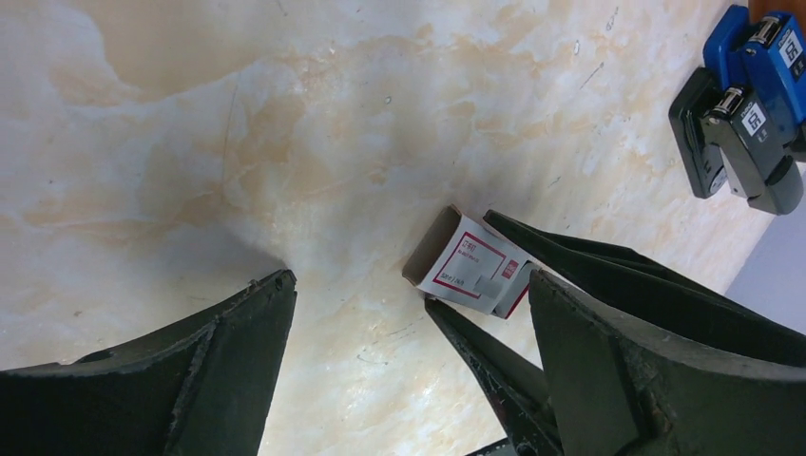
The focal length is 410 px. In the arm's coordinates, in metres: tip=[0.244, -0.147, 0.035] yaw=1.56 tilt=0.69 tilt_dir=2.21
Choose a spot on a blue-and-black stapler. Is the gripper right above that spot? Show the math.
Blue-and-black stapler: at (746, 104)
Going straight down, the gripper lands at: (371, 248)
Gap right in the picture ≈ 0.239 m
Gap up in the picture ≈ 0.042 m
Picture right, in the arm's axes = (cos(yaw), sin(yaw)) = (cos(1.56), sin(1.56)) = (0.011, 1.000)
Picture up, in the arm's axes = (-sin(yaw), cos(yaw)) = (-1.000, 0.011)
Move = gap right · picture right + gap up · picture up = 0.239 · (0.011, 1.000) + 0.042 · (-1.000, 0.011) = (-0.039, 0.239) m
New position = tip + move = (0.244, -0.147) + (-0.039, 0.239) = (0.205, 0.092) m
Length of the move = √((-0.039)² + 0.239²) = 0.242 m
Lined up (within 0.02 m)? 0.242 ≥ 0.02, so no
